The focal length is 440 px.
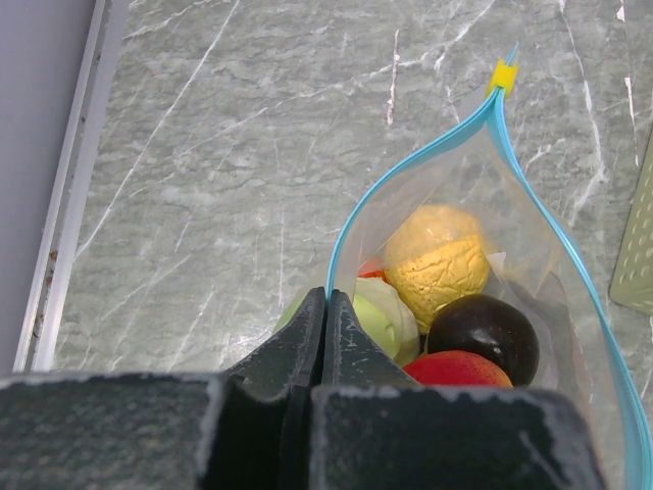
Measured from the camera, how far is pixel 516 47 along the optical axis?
416 mm

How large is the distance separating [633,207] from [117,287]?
0.454 meters

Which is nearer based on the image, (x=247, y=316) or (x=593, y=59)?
(x=247, y=316)

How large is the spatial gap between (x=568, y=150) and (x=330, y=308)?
361mm

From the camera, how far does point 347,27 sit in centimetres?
43.9

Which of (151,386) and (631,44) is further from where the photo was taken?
(631,44)

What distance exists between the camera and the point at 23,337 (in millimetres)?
410

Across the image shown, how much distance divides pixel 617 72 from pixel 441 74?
0.552ft

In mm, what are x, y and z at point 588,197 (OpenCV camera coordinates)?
(233, -42, 377)

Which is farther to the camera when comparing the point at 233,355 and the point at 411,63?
the point at 411,63

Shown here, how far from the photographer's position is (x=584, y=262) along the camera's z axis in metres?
0.360

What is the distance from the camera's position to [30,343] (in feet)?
1.327

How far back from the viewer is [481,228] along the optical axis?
294 millimetres

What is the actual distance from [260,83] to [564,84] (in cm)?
29.1

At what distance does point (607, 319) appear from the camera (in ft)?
1.147

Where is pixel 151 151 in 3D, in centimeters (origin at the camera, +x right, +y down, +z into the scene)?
(-16.5, -8.8, 42.4)

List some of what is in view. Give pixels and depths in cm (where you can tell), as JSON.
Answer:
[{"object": "bumpy yellow ball", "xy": [437, 263], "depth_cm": 27.9}, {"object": "dark plum", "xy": [483, 333], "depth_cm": 23.6}, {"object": "red fruit", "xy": [454, 370], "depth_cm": 20.3}, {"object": "grey marbled table", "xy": [224, 153], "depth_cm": 41.7}, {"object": "small yellow slider", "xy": [501, 75]}, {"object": "blue zipper", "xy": [398, 169]}]

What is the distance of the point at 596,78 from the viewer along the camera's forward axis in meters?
0.404
